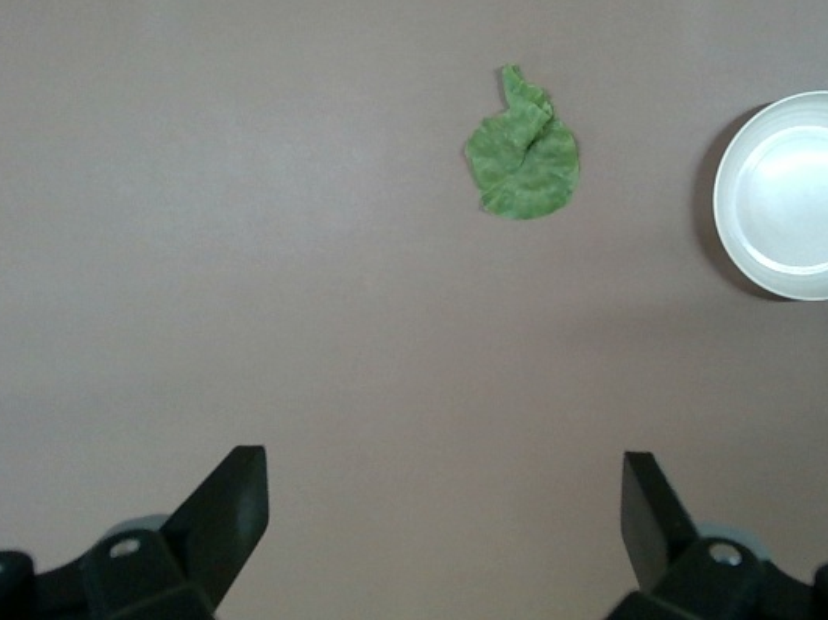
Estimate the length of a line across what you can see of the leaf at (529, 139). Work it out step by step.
Actual size ≈ 9.8 cm
Edges: (469, 160), (565, 127)
Apparent size = √((565 - 469)² + (160 - 127)²) = 102 px
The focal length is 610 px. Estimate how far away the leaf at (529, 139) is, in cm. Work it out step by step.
Depth = focal length · actual size / apparent size = 610 · 9.8 / 102 = 58.6 cm
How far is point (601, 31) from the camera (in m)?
0.58
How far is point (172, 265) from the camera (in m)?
0.61
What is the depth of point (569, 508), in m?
0.62
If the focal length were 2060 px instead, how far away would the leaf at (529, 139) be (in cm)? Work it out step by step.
Depth = focal length · actual size / apparent size = 2060 · 9.8 / 102 = 197.9 cm
